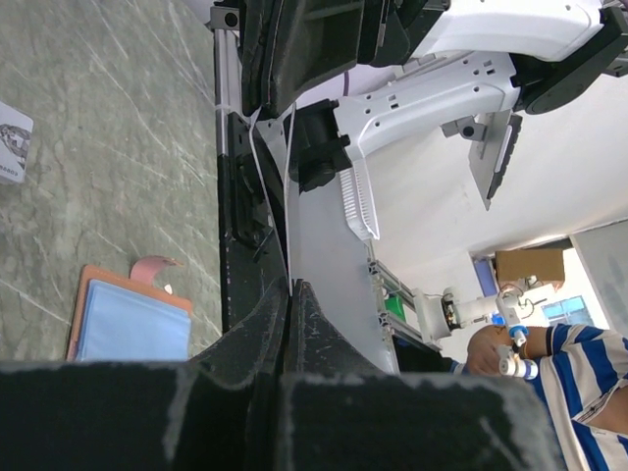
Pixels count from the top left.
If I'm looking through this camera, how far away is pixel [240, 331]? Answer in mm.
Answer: Estimated at 95 millimeters.
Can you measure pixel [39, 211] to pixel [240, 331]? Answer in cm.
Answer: Somewhere around 26.5 centimeters.
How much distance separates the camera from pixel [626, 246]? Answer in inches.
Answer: The depth is 91.2 inches.
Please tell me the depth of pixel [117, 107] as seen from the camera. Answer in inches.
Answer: The depth is 15.6 inches.
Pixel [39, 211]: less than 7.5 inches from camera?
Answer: No.
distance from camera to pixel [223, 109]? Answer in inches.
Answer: Depth: 22.7 inches.
